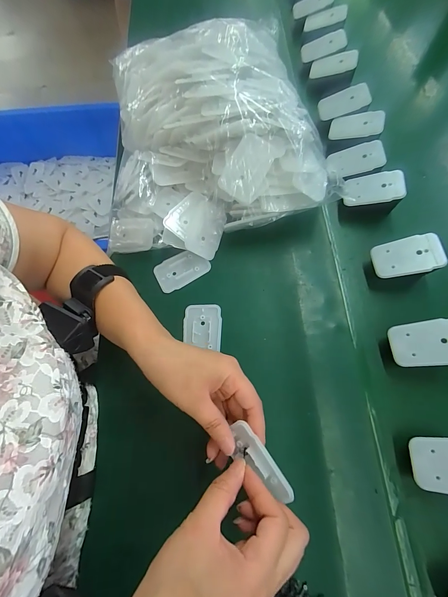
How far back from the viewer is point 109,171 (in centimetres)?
70.1

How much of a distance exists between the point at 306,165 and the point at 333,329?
18.7cm

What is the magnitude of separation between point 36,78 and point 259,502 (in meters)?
2.286

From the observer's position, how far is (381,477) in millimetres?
270

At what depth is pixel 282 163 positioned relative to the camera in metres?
0.323

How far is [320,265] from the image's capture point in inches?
13.66

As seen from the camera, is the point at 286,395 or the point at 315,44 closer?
the point at 286,395

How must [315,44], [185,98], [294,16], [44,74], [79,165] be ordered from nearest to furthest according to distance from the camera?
[185,98]
[315,44]
[294,16]
[79,165]
[44,74]

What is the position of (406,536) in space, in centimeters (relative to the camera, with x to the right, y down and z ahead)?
(16.7, 21.8, 25.8)

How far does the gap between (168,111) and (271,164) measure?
144 mm

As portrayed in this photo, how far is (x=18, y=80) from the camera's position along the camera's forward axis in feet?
5.385

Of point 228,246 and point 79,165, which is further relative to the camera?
point 79,165

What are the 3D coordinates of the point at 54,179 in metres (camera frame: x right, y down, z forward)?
(-0.416, -0.292, 0.689)

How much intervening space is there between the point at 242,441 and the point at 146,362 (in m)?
0.106

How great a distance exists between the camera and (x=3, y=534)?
0.158 m

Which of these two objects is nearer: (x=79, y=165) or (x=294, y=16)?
(x=294, y=16)

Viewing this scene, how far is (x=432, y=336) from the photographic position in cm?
27.9

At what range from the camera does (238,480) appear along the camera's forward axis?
0.722 feet

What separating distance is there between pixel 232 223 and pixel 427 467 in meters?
0.310

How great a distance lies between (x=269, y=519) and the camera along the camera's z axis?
0.196m

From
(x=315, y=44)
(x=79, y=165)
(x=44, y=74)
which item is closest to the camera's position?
(x=315, y=44)

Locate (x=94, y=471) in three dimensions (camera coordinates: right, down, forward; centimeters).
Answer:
(-13.3, 17.8, 28.9)

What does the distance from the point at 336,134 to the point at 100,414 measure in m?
0.474
